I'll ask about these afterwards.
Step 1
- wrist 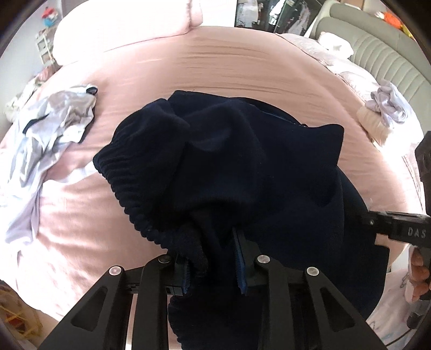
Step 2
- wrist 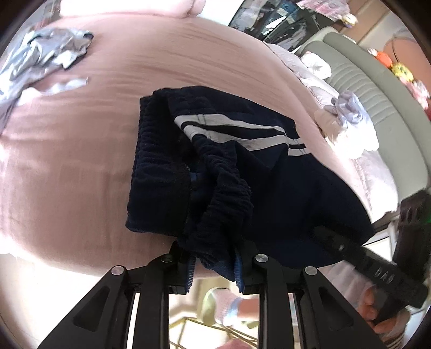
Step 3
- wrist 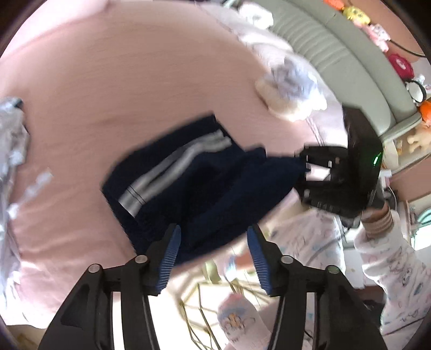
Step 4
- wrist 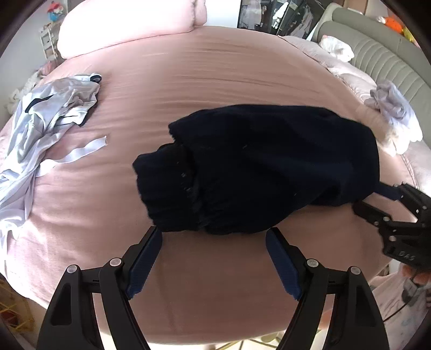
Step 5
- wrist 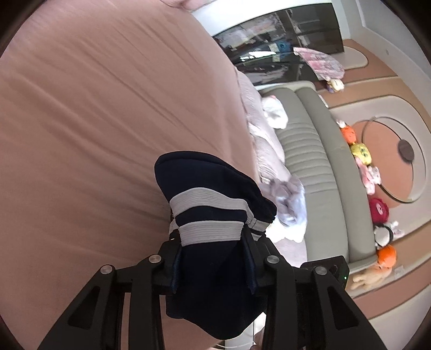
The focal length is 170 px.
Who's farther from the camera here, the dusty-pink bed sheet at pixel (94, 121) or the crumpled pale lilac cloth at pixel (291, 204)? crumpled pale lilac cloth
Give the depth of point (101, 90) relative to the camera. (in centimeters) 13.3
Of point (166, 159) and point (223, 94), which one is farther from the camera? point (223, 94)
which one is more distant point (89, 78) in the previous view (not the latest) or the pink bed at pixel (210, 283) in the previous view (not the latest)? point (89, 78) in the previous view (not the latest)
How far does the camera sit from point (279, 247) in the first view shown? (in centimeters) 14.5
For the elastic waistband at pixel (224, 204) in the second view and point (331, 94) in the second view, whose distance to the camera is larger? point (331, 94) in the second view
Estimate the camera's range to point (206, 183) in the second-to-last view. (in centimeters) 10.4
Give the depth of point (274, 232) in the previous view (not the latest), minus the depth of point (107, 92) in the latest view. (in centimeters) -3.6
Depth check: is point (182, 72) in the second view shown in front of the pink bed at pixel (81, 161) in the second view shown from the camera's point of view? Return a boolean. false
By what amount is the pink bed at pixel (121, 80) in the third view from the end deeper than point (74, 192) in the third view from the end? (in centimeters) 6.9
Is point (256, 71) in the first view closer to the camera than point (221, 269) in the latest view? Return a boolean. false
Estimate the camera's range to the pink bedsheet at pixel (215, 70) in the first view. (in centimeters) 31.3
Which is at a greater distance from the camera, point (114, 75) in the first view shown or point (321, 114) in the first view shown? point (114, 75) in the first view shown
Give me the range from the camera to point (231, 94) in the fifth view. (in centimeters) 57.9
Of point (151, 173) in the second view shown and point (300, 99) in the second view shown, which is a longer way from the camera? point (300, 99) in the second view shown
